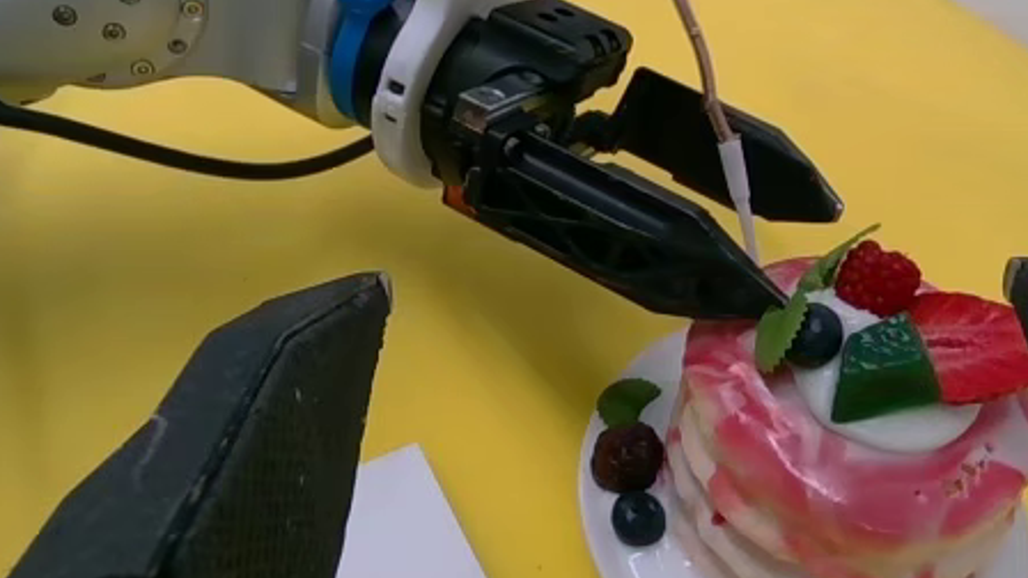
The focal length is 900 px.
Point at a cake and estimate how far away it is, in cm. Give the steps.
Position in the image: (859, 434)
Edge pixels: (690, 332), (999, 543)
Span in the image = √((999 - 690)² + (543 - 332)²) = 374 px
True span ≈ 8.4 cm
Depth = focal length · true span / span in the image = 900 · 8.4 / 374 = 20.2 cm
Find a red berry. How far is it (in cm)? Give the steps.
Position in the image: (879, 283)
Edge pixels: (843, 265), (915, 296)
Span in the image = √((915 - 843)² + (296 - 265)²) = 78 px
True span ≈ 1.8 cm
Depth = focal length · true span / span in the image = 900 · 1.8 / 78 = 20.8 cm
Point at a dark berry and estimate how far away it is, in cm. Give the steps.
Position in the image: (818, 342)
Edge pixels: (806, 367), (832, 311)
Span in the image = √((832 - 806)² + (367 - 311)²) = 62 px
True span ≈ 1.4 cm
Depth = focal length · true span / span in the image = 900 · 1.4 / 62 = 20.3 cm
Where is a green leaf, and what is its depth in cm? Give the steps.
Position in the image: (622, 400)
Edge pixels: (604, 422), (644, 382)
Span in the image = √((644 - 604)² + (422 - 382)²) = 57 px
True span ≈ 1.7 cm
Depth = focal length · true span / span in the image = 900 · 1.7 / 57 = 26.8 cm
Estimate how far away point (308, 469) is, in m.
0.077
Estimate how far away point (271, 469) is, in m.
0.070
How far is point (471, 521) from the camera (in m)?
0.247
